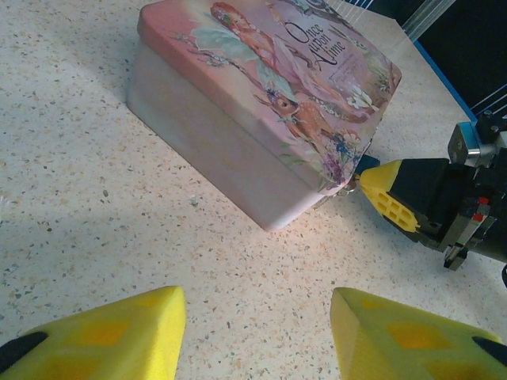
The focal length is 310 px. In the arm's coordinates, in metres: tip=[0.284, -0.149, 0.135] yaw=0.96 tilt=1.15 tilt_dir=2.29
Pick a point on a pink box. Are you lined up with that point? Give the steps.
Pink box: at (261, 103)
Spot straight below the gripper: (162, 351)
Error right in the image ~ 0.020 m
Error up in the image ~ 0.139 m
Image right, in the arm's axes = (cos(yaw), sin(yaw)) = (cos(0.96), sin(0.96)) = (0.574, 0.819)
Image up, in the arm's axes = (-sin(yaw), cos(yaw)) = (-0.819, 0.574)
Move = error right * image right + error up * image up = 0.020 * (0.574, 0.819) + 0.139 * (-0.819, 0.574) = (-0.102, 0.096) m
New position = tip + move = (0.284, -0.149) + (-0.102, 0.096) = (0.182, -0.053) m
Length of the move = sqrt((-0.102)**2 + 0.096**2) = 0.140 m
Lined up (within 0.02 m)? 0.140 >= 0.02, so no
